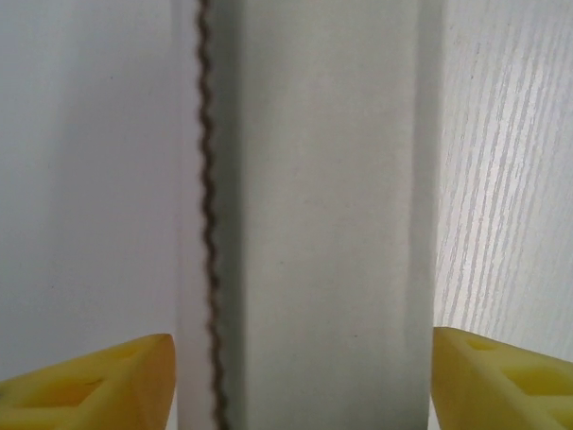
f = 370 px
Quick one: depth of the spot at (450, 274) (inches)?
It's about 6.3 inches away.
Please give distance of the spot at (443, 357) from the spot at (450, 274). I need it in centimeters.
Best guess: 8.4 centimeters.
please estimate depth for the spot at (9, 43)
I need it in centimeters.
Close to 15.7 centimeters.
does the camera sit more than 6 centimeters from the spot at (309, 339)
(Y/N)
Y.
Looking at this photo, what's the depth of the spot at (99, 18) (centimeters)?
It's 15.6 centimeters away.
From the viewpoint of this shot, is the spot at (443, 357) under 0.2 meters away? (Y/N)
Y.
